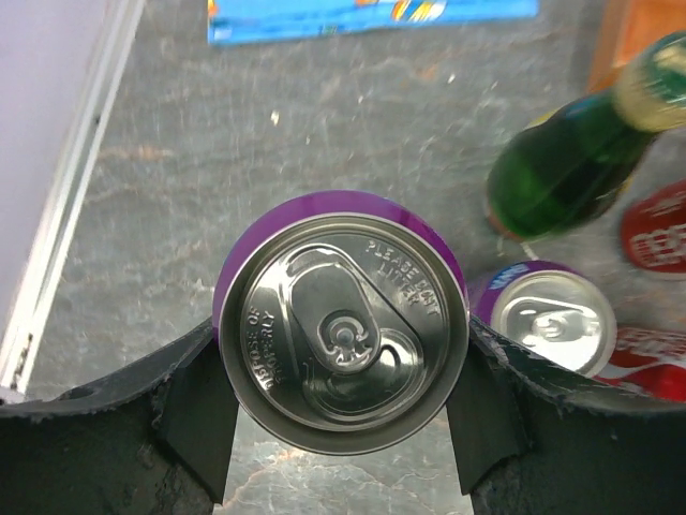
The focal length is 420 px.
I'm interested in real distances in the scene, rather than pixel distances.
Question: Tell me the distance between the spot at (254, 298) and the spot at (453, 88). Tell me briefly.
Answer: Looks like 28.7 cm.

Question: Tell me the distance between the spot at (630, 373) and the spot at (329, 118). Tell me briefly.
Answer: Looks like 26.5 cm.

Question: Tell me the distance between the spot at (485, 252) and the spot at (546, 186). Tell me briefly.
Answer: Looks like 11.0 cm.

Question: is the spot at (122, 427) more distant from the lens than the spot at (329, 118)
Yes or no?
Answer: No

